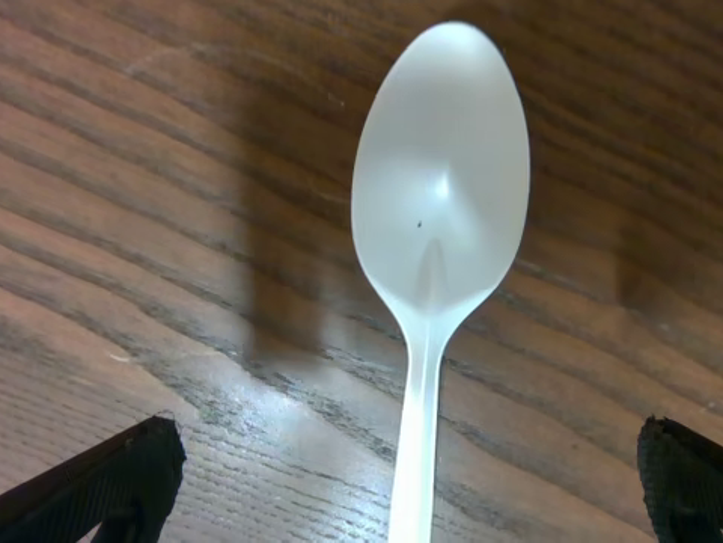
Centering the tool tip on the spoon @ [439, 196] calls for a sideways translation of 0.008 m right.
For the arm to point straight at the spoon @ [439, 196], its up/down shift in the gripper's own frame is 0.040 m up.
